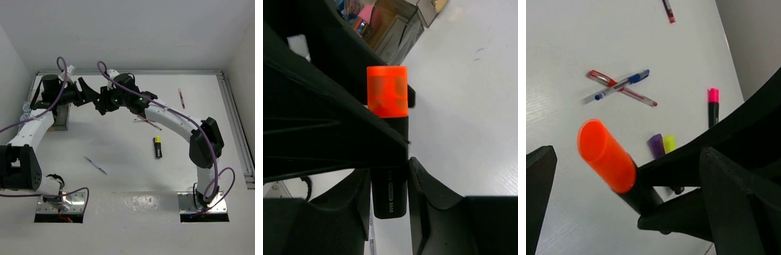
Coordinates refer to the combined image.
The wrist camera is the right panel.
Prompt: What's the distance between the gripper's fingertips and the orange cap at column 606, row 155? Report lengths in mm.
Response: 18

